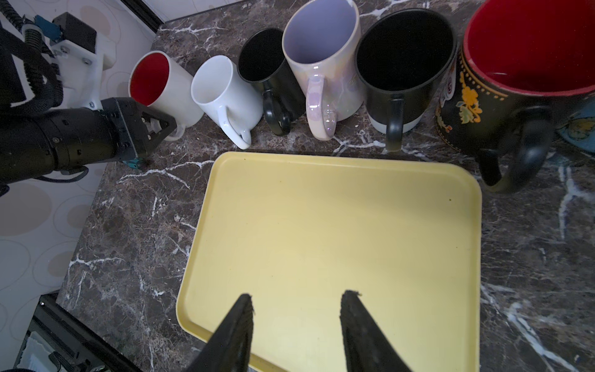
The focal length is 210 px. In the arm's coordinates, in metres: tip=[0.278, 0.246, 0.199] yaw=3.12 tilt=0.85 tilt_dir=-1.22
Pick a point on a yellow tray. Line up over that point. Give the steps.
Yellow tray: at (321, 209)
Where the gripper would land: (352, 272)
Error right in the image ≈ -0.035 m
Error up in the image ≈ 0.075 m
Image right, in the arm's axes = (cos(yaw), sin(yaw)) = (cos(3.12), sin(3.12)) = (-1.000, 0.022)
Image up, in the arm's axes = (-sin(yaw), cos(yaw)) = (-0.022, -1.000)
Move = error right × image right + error up × image up = -0.035 × (-1.000, 0.022) + 0.075 × (-0.022, -1.000) = (0.033, -0.076) m
Target = tip + move = (0.278, 0.246) + (0.033, -0.076) = (0.311, 0.170) m
Length of the move = √(0.033² + (-0.076)²) = 0.083 m
Lined up before moving (within 0.02 m)? 0.083 ≥ 0.02, so no
